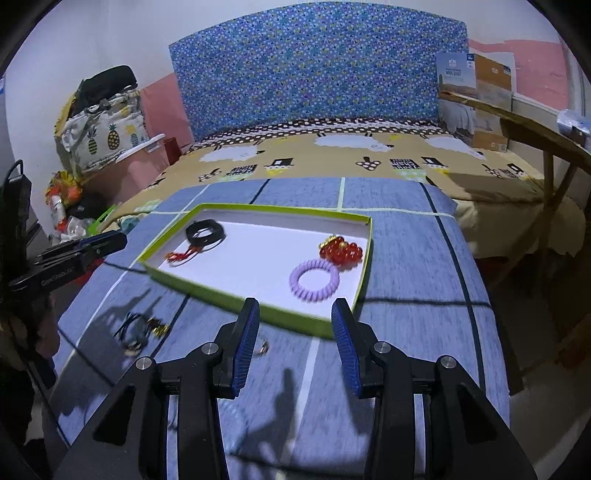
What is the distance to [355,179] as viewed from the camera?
0.416 metres

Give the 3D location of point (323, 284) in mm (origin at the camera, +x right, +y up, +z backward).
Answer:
(30, -38, -233)

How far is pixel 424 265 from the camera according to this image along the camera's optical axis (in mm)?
230

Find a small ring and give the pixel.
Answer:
[264, 347]

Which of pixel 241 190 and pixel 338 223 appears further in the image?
pixel 241 190

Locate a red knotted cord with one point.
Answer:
(179,255)

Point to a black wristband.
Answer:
(205, 233)

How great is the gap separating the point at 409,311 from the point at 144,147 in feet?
4.205

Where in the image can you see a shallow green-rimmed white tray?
(236, 308)

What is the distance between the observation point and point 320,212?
0.290 metres

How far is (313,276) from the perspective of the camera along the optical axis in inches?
9.56

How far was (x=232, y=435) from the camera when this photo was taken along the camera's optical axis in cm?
12.6

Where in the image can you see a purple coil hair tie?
[314,281]

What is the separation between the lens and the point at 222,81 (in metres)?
1.110

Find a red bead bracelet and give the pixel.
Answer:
[340, 251]

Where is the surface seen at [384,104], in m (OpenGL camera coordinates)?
(0.548, 0.871, -1.100)

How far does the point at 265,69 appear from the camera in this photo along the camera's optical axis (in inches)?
41.44

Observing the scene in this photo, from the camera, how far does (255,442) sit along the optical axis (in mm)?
121

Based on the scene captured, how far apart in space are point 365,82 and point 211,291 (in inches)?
55.20

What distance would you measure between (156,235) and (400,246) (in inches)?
15.82

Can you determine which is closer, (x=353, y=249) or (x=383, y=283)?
(x=383, y=283)

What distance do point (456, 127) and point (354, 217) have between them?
1.195m

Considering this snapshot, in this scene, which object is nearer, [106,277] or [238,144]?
[106,277]
